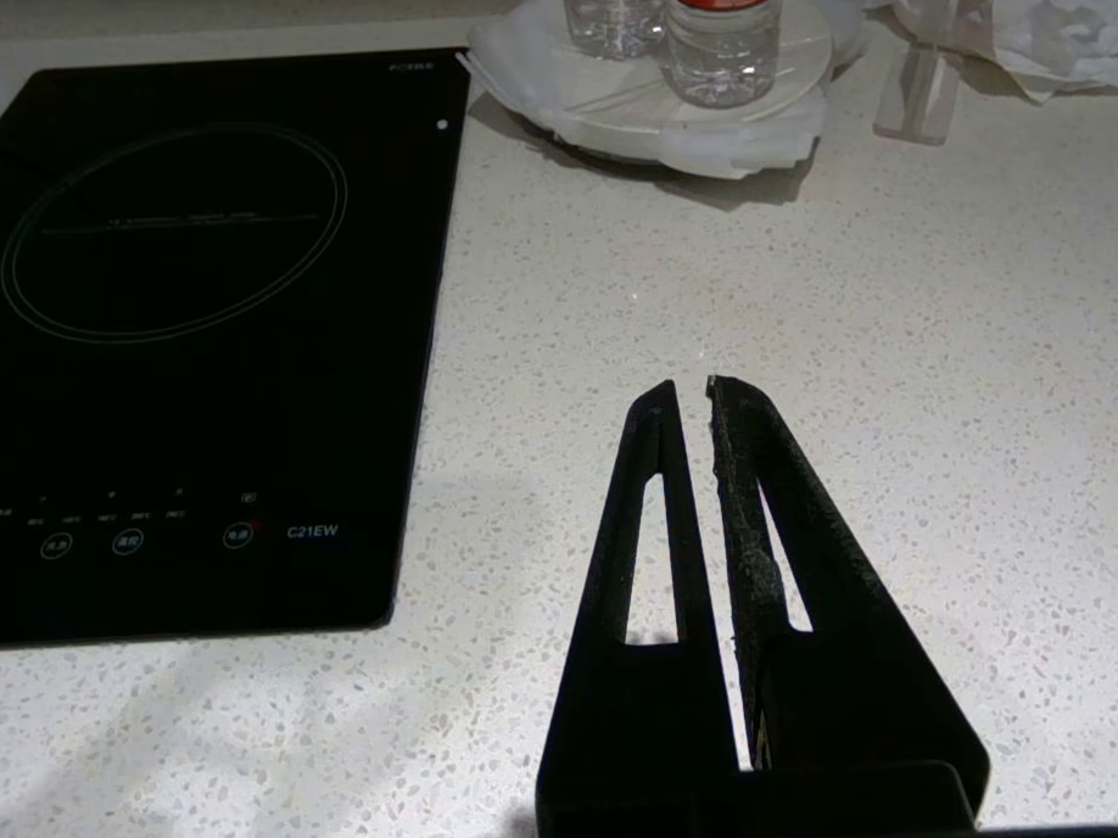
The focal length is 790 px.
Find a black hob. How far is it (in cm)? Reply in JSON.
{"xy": [150, 302], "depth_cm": 41.4}
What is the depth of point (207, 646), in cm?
30.9
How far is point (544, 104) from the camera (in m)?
0.458
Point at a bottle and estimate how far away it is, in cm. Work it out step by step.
Location: (714, 37)
Edges: (666, 46), (778, 46)
Size in the image = 778 - 666 = 112 px
True size ~ 6.3 cm
Depth = focal length * true size / size in the image = 790 * 6.3 / 112 = 44.4 cm
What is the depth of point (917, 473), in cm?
34.8
